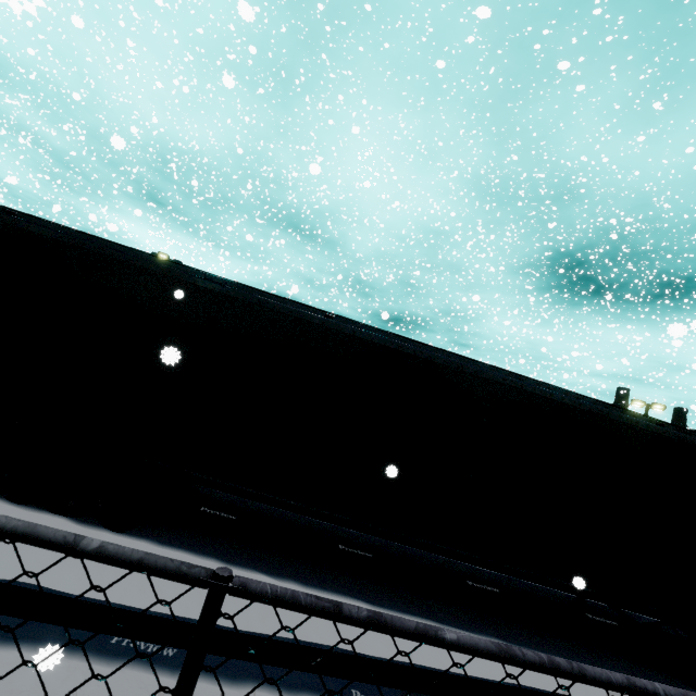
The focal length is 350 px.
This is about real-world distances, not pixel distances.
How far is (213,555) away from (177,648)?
1.14 meters

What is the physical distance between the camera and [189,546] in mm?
4738

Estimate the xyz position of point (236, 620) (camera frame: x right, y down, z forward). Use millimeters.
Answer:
(-1158, 2830, 3615)

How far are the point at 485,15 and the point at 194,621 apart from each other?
6.89m

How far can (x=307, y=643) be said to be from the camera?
4320 mm

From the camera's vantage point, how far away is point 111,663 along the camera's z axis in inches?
128

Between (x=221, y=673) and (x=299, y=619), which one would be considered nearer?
(x=221, y=673)

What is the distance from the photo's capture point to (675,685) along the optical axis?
202 inches

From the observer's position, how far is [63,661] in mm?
3121

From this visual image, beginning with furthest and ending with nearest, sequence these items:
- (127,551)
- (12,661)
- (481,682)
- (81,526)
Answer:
(81,526)
(481,682)
(12,661)
(127,551)

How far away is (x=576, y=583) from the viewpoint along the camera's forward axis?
4.53m

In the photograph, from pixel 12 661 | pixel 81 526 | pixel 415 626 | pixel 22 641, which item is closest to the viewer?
pixel 415 626

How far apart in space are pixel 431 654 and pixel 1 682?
407 centimetres

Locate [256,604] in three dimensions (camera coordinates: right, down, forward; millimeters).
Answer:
(-1052, 2931, 3982)

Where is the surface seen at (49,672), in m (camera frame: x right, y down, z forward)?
(-2.57, 2.79, 2.99)

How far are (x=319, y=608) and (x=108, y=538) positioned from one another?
4.92 m

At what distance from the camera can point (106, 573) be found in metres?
3.71

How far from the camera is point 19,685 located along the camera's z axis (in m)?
2.82

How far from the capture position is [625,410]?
5.55 metres

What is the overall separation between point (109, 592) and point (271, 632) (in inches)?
65.5

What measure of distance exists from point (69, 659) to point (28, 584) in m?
1.26

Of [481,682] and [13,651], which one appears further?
[481,682]
